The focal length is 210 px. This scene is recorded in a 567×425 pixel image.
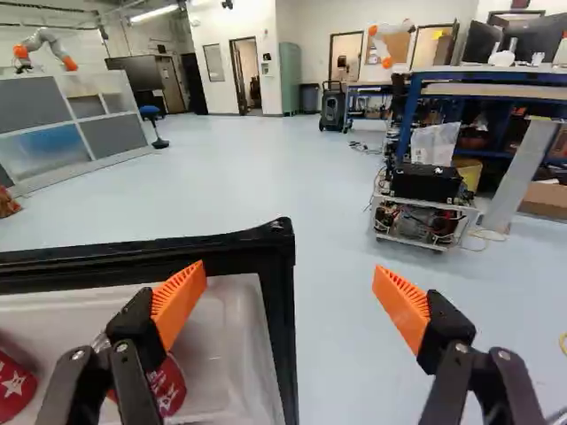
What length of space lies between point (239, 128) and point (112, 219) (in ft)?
13.06

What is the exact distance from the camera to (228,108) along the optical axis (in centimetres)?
694.5

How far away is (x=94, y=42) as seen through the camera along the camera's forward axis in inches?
215.01

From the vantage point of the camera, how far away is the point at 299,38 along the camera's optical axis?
575.1 cm

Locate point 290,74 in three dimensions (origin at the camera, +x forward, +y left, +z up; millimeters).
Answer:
(5909, 45, 4122)

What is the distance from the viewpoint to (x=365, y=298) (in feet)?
3.41

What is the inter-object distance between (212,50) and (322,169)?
6287 mm

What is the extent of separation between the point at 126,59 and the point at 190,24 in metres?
2.11

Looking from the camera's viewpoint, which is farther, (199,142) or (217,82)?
(217,82)

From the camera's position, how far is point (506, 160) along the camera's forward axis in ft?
5.65

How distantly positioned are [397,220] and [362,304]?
0.60 meters

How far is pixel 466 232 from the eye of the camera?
1.14 metres

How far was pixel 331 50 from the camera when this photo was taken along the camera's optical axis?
560.1 cm

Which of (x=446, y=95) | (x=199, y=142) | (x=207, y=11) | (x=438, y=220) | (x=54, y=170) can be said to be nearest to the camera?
(x=438, y=220)

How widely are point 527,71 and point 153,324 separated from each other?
238.5 cm

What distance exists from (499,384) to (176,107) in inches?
367.03

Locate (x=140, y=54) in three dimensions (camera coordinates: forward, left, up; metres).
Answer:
(6.311, 4.627, 5.113)

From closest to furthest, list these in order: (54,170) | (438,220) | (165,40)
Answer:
(438,220), (54,170), (165,40)

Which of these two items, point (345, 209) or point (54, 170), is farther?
point (54, 170)

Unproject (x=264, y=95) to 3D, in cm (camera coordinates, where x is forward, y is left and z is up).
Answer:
(621.7, 80.5, 372.5)

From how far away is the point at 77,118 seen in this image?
2.63 metres

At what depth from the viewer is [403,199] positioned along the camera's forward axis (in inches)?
46.27
